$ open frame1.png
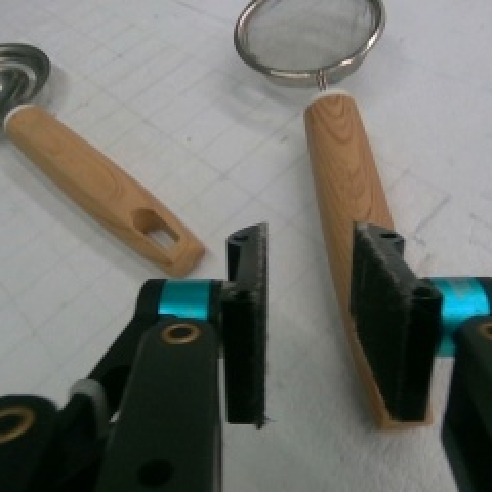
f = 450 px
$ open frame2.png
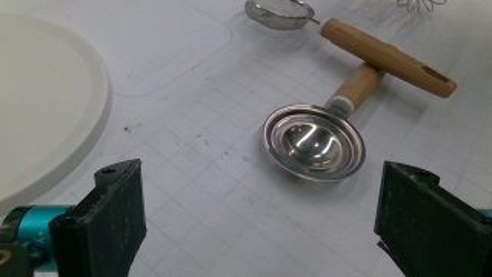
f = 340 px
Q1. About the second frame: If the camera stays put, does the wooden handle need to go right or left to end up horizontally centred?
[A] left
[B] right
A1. A

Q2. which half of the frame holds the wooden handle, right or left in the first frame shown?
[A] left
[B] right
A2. A

